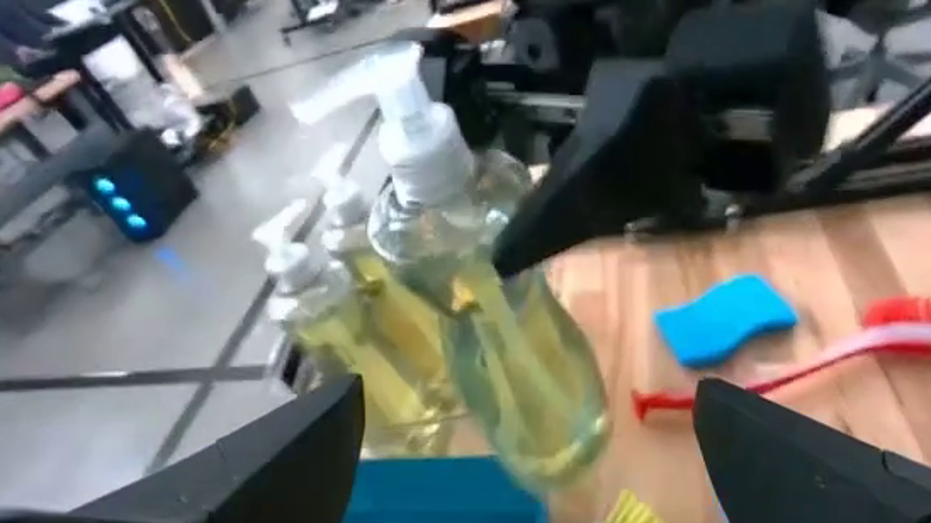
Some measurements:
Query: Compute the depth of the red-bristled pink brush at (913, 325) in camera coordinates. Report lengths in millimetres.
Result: The depth of the red-bristled pink brush at (913, 325) is 437 millimetres.
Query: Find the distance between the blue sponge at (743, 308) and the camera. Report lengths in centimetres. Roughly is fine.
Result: From the viewpoint of this photo, the blue sponge at (743, 308) is 52 centimetres away.
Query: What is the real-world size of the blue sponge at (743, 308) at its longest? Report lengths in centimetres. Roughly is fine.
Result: Based on the photo, the length of the blue sponge at (743, 308) is estimated at 12 centimetres.
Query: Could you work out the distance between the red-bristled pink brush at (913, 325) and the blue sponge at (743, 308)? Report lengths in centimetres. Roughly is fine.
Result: The actual distance between the red-bristled pink brush at (913, 325) and the blue sponge at (743, 308) is close to 13 centimetres.
